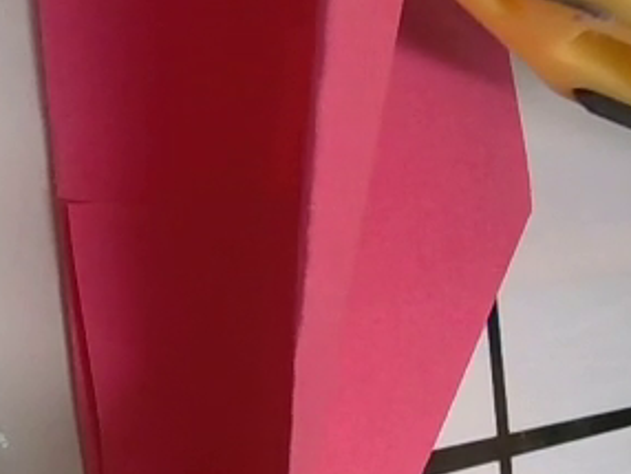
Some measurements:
* **range to the paper plane at (197, 256):** 3.8 inches.
* **the spot at pixel (62, 157) distance from lens:** 3.5 inches.
* **the spot at pixel (1, 93) / the paper plane at (197, 256) distance:** 1.0 inches.
* **nearest to cam (the spot at pixel (455, 459)|the spot at pixel (124, 287)):** The spot at pixel (124, 287).
* **the spot at pixel (343, 406) distance from viewpoint:** 4.6 inches.
